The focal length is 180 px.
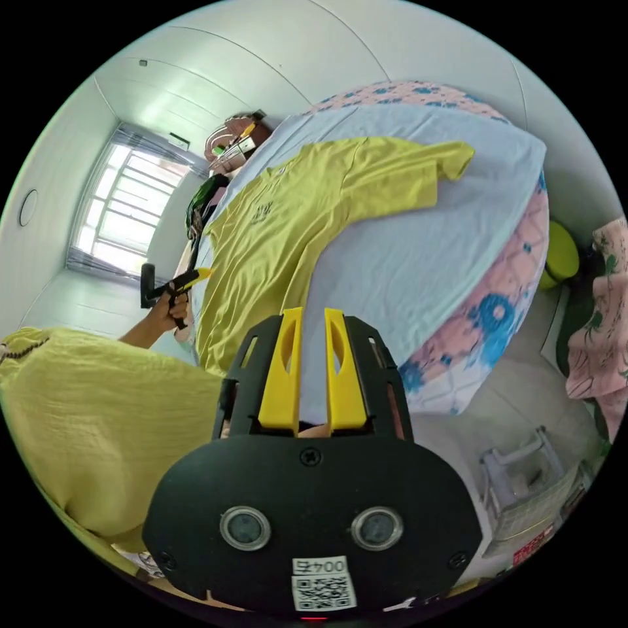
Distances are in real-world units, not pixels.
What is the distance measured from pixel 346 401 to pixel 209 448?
52mm

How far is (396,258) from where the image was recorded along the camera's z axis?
24.5 centimetres

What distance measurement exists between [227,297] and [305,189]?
37.9 cm

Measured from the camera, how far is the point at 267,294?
0.360 meters

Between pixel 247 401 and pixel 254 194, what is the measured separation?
0.765 meters

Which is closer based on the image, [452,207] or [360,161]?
[452,207]

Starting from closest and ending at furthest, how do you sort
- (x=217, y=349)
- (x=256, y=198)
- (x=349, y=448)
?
(x=349, y=448) < (x=217, y=349) < (x=256, y=198)

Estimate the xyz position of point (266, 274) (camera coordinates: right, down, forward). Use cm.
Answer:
(-11.4, -10.5, 41.1)

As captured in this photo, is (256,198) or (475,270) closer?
(475,270)

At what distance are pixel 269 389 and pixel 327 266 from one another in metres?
0.286

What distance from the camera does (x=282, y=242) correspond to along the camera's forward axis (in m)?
0.402

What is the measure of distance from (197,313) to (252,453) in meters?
0.779

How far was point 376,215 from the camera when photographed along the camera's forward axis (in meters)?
0.277

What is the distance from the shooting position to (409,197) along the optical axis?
24.3 centimetres

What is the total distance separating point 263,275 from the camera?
16.47 inches

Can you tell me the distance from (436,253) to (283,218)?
0.374m

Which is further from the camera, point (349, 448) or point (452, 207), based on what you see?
point (452, 207)

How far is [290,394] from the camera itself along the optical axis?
6.8cm

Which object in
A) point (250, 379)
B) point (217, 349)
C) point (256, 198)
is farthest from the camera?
point (256, 198)

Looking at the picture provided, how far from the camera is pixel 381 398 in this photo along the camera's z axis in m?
0.066

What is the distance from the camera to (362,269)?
0.911ft

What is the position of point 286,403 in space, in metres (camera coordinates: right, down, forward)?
(-0.011, 0.032, 0.065)

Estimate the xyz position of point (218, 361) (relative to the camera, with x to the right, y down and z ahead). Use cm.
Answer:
(-25.2, 10.9, 43.2)
